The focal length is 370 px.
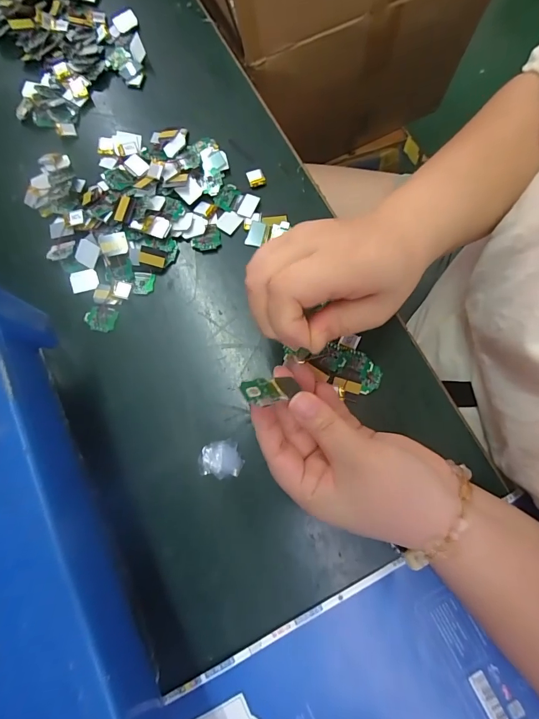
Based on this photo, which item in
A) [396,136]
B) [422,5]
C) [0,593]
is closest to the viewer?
[0,593]

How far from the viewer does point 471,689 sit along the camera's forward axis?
250 mm

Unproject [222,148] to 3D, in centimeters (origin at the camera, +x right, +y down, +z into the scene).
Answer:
(-4.3, -19.3, 34.2)

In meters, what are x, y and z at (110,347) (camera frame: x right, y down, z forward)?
(-0.131, -0.010, 0.307)

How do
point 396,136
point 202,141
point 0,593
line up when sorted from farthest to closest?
point 396,136
point 202,141
point 0,593

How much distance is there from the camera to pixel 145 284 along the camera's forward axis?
31.8cm

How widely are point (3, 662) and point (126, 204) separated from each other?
0.312 meters

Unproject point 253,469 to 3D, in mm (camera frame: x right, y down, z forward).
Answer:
(-12, 83, 283)

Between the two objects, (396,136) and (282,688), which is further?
(396,136)

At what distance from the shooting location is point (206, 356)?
0.308 m

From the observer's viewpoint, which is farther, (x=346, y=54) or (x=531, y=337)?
(x=346, y=54)

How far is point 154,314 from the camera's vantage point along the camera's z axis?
31.3 cm

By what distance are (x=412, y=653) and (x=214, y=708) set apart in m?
0.138

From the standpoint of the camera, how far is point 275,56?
1.369 feet

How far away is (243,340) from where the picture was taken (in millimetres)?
307

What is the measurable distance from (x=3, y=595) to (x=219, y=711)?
15.9 centimetres

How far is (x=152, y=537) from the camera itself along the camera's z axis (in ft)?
0.895

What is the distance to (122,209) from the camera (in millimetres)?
314

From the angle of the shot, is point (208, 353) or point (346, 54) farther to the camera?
point (346, 54)

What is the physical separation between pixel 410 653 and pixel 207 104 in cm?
48.6

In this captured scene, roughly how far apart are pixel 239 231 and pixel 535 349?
237mm

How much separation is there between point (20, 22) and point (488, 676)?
0.677 meters

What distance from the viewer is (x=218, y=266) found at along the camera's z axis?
1.058 feet
